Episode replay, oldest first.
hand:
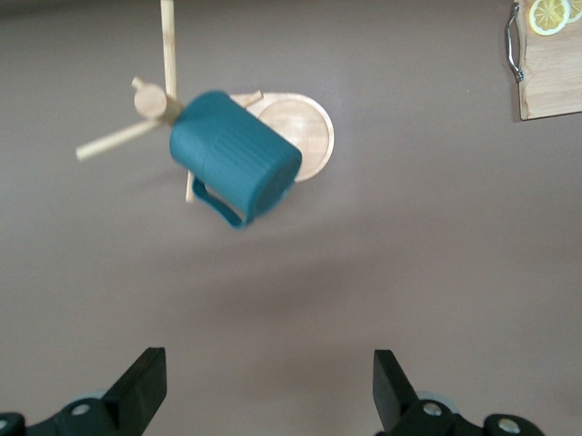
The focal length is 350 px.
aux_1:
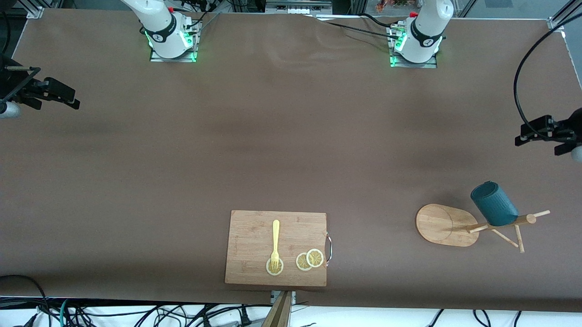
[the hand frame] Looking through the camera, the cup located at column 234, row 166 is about 29 centimeters away.
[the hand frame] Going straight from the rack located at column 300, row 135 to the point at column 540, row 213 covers 43 centimeters.
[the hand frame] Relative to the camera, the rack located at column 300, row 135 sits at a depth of 55 centimeters.
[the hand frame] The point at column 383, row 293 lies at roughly 60 centimeters from the camera.
